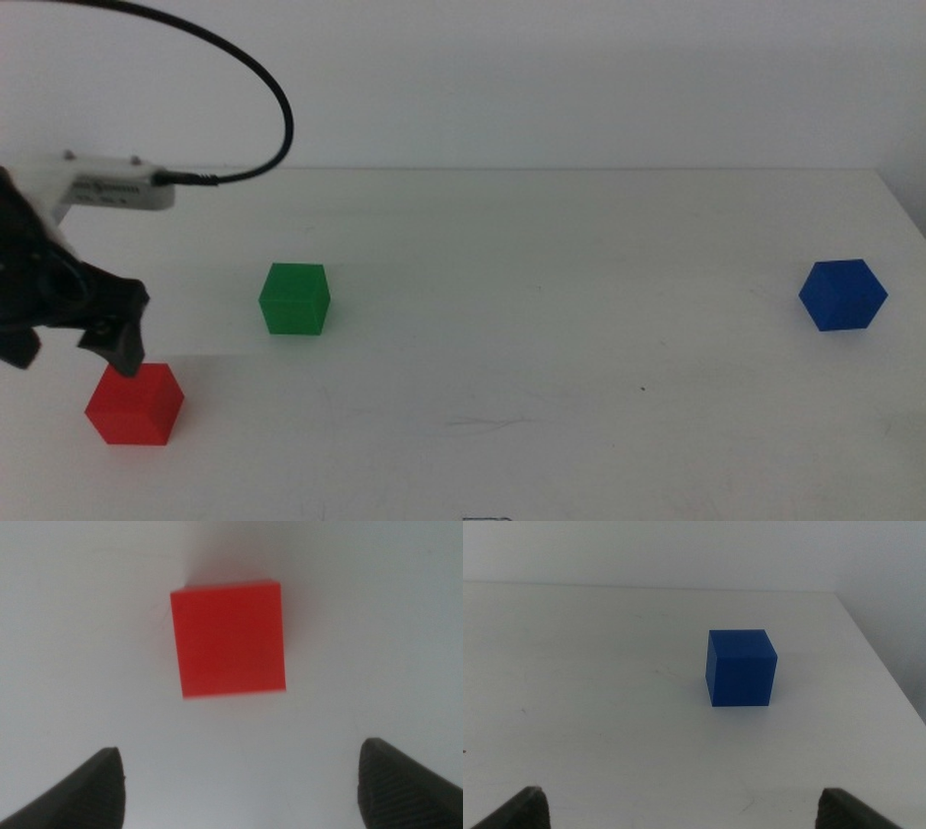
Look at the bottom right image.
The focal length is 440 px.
Question: How far should the jaws open to grab the blue cube seen at x=740, y=668, in inches?
Answer: Somewhere near 2.4 inches.

Question: Camera distance of the blue cube seen at x=740, y=668, in inches?
Answer: Close to 14.8 inches.

